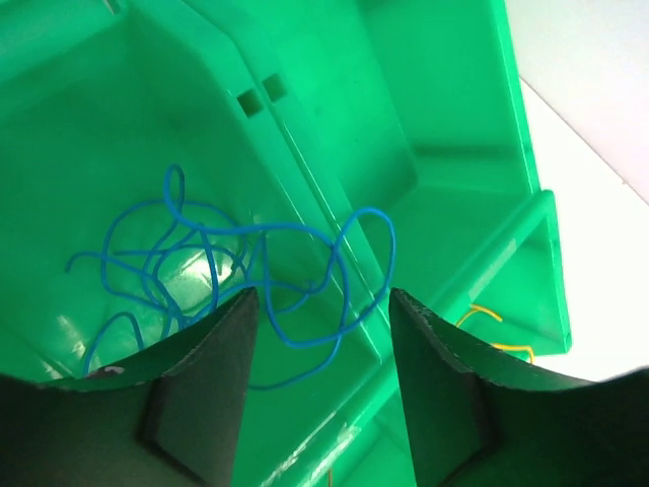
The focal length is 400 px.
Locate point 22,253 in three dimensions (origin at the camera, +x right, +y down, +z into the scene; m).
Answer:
(-0.116, -0.001, 0.154)

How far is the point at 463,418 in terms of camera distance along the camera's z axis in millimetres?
71

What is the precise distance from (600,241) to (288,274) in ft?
1.449

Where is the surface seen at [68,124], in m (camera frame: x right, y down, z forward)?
(-0.097, -0.050, 0.151)

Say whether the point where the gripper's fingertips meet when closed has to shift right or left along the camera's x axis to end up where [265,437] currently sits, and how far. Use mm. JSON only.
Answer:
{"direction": "left", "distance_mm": 22}

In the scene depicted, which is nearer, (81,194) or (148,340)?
(81,194)

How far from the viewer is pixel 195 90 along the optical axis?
12.3cm

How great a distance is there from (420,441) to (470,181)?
165 millimetres

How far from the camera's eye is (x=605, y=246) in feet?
1.553

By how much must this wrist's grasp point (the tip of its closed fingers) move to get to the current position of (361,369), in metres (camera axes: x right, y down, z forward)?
(0.018, 0.032, 0.020)

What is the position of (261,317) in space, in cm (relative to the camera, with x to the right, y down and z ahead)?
(-3.3, 3.4, 21.6)

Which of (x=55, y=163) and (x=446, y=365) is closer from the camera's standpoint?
(x=446, y=365)

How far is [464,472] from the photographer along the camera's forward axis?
0.074 metres

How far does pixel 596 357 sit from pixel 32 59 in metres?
0.659

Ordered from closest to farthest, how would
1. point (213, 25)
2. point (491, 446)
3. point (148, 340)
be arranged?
point (491, 446) < point (213, 25) < point (148, 340)

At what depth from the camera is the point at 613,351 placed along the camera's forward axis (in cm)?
57.7

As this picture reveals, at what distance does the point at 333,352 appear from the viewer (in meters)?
0.174

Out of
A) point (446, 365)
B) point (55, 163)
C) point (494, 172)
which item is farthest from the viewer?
point (494, 172)

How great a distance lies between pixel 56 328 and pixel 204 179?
8.7 cm

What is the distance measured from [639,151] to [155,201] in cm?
43.6

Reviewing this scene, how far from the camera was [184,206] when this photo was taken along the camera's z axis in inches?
7.15

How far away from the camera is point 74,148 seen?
0.508 ft

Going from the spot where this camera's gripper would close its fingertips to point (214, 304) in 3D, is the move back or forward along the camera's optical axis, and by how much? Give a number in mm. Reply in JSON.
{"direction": "forward", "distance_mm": 44}

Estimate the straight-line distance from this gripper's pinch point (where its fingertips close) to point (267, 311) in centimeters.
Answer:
7.1

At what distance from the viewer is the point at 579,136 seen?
37.8 centimetres

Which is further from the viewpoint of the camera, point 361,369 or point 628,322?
point 628,322

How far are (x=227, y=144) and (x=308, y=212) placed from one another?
35 mm
